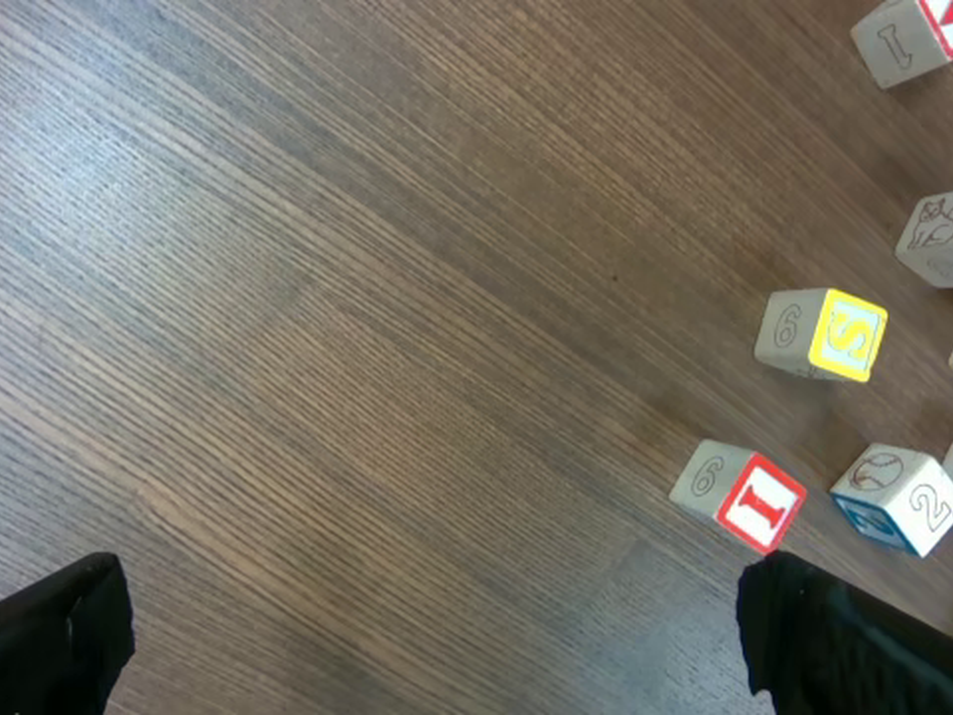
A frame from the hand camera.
Looking through the camera, the yellow-faced cube at (822, 334) is about 0.240 m away.
Aligning the TCP with the yellow-faced cube at (822, 334) requires a shift to the right.
